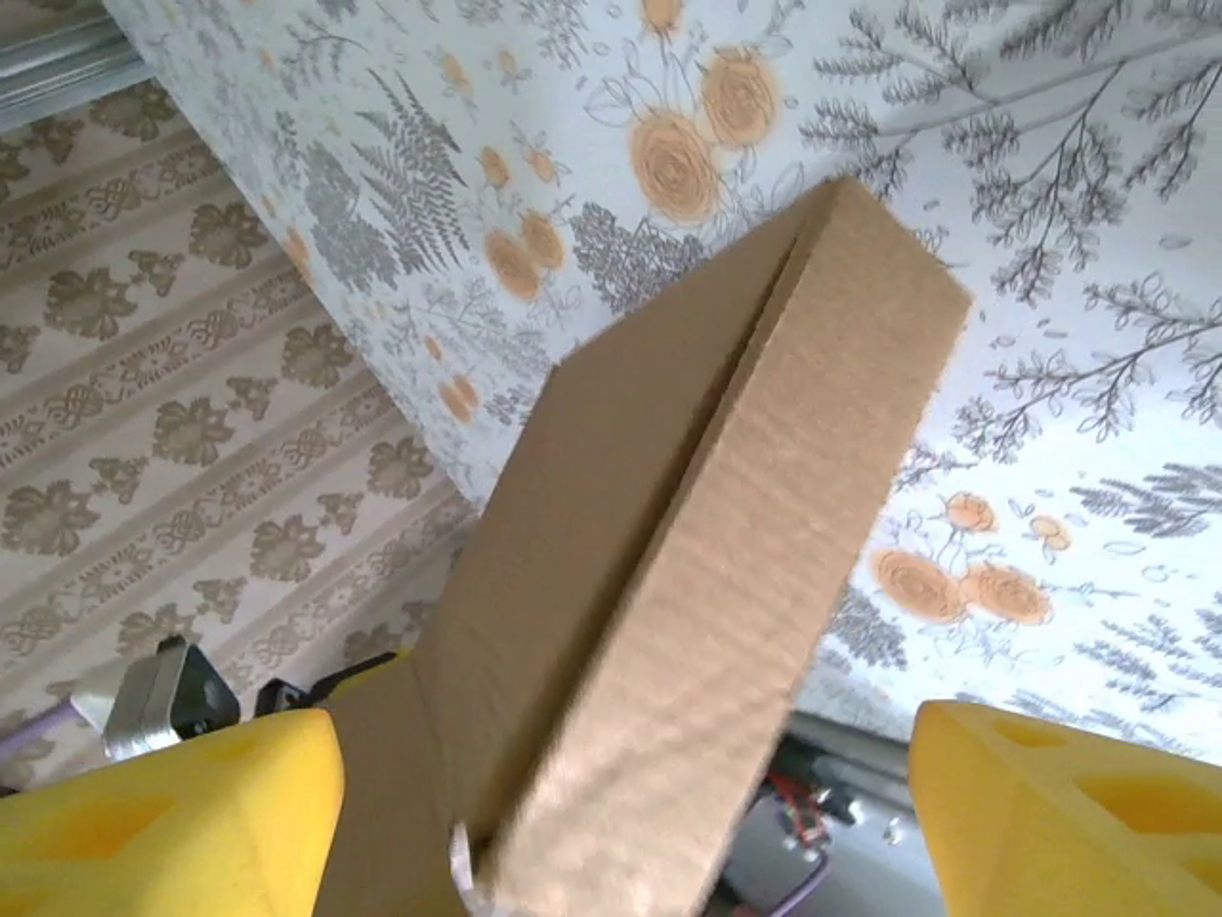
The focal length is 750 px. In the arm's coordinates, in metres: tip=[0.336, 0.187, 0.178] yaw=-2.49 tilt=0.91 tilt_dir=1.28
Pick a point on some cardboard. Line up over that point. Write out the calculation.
Cardboard: at (587, 702)
Going straight down, the gripper lands at: (1160, 191)
Offset right in the picture ≈ -0.014 m
Offset up in the picture ≈ -0.025 m
Picture right, in the arm's axes = (cos(yaw), sin(yaw)) = (cos(-2.49), sin(-2.49)) = (-0.795, -0.606)
Picture up, in the arm's axes = (-sin(yaw), cos(yaw)) = (0.606, -0.795)
Move = offset right × picture right + offset up × picture up = -0.014 × (-0.795, -0.606) + (-0.025) × (0.606, -0.795) = (-0.004, 0.028) m
Target = tip + move = (0.336, 0.187) + (-0.004, 0.028) = (0.332, 0.215) m
Length of the move = √((-0.004)² + 0.028²) = 0.028 m
Lined up before the move (within 0.02 m)? 0.028 ≥ 0.02, so no
